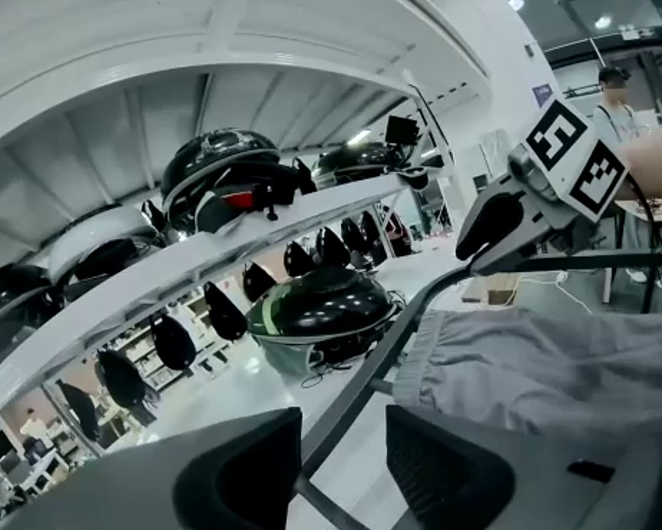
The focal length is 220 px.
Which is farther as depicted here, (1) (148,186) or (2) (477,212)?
(1) (148,186)

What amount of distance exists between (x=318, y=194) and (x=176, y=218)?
31.2 centimetres

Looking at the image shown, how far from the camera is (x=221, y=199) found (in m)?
0.350

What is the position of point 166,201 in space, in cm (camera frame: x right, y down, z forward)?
(-34.7, -14.6, 40.4)

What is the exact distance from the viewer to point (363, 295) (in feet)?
1.890

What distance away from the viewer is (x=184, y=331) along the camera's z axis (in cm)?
77.3

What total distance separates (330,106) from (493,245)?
98.1cm

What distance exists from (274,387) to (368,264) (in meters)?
0.935

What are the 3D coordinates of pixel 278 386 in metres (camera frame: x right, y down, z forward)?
(-0.159, 0.355, 0.572)

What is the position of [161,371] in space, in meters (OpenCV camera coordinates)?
(-4.161, 2.425, 4.094)

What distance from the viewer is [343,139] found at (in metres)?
1.324

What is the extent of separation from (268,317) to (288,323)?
63mm

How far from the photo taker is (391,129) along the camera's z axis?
2.237ft

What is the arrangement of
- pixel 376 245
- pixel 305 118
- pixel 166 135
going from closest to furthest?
1. pixel 166 135
2. pixel 305 118
3. pixel 376 245

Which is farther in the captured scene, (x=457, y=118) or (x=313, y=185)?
(x=457, y=118)

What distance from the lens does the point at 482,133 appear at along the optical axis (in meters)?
3.080

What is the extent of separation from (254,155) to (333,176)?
1.690 ft

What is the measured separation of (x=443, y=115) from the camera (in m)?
3.642

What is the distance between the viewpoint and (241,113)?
682mm

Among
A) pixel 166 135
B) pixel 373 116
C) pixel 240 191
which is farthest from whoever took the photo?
pixel 373 116

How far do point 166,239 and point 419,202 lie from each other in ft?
17.161

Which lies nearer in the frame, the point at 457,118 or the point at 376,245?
the point at 376,245

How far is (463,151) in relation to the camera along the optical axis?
3.239 metres
